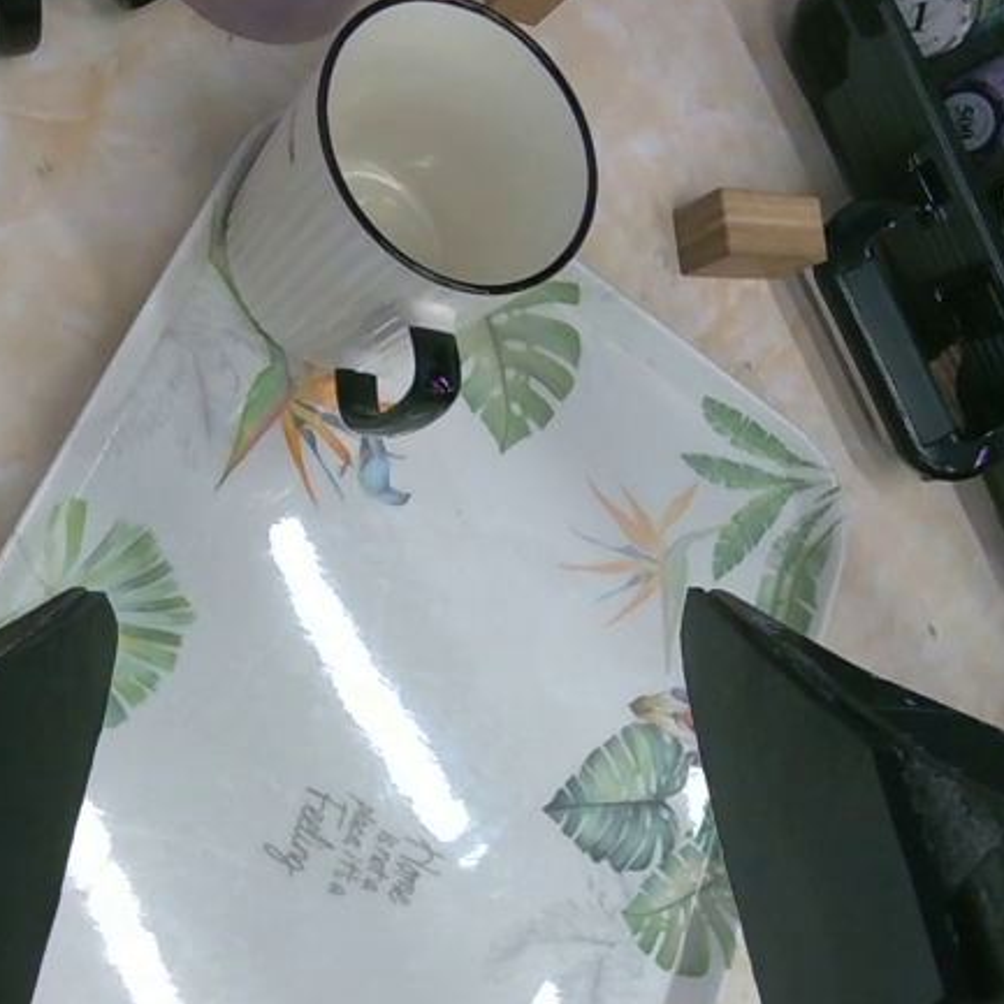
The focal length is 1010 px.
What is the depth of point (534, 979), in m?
0.359
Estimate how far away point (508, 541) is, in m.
0.378
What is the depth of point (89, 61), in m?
0.338
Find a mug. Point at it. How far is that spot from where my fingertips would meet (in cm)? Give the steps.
Where the fingertips would meet: pixel (394, 617), depth ≈ 14.9 cm
Mug: pixel (416, 202), depth ≈ 36.2 cm
Forward = object depth - fingertip depth = 36.2 - 14.9 = 21.3 cm
Right of the fingertips ≈ 0.8 cm
Down from the fingertips ≈ -12.2 cm
Distance = √(forward² + right² + down²) = √(21.3² + 0.8² + (-12.2)²) = 24.6 cm
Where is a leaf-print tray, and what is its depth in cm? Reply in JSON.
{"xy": [395, 856], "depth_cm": 34.2}
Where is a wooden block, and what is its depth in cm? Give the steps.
Pixel: (750, 233)
Opposite edges: (675, 233), (824, 233)
Size in the image = 824 - 675 = 149 px
Actual size ≈ 6.6 cm
Distance from the camera = focal length · actual size / size in the image = 1010 · 6.6 / 149 = 44.7 cm
